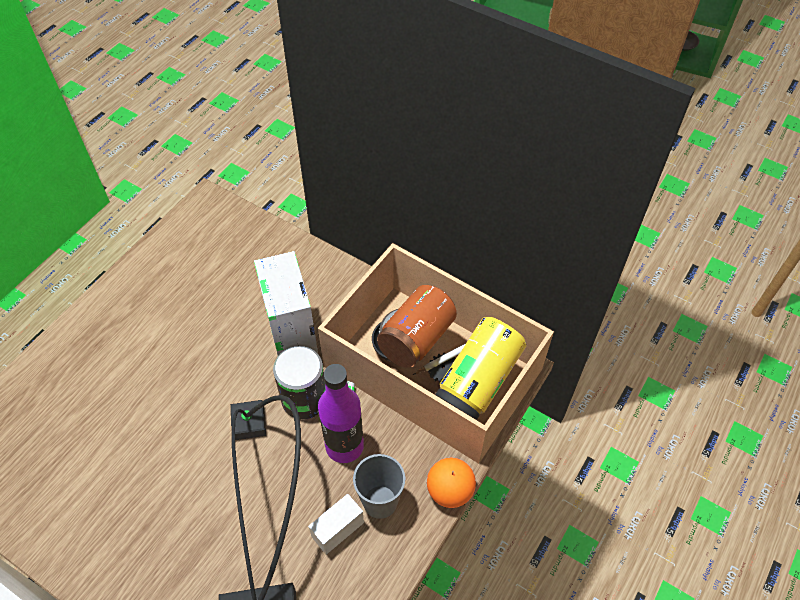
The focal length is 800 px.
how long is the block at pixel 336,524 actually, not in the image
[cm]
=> 7.6
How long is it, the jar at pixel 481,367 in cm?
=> 14.2
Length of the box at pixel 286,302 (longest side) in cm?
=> 14.3
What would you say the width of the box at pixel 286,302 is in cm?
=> 6.3
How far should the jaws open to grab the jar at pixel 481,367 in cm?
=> 7.4
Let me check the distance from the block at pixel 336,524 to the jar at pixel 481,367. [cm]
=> 30.3
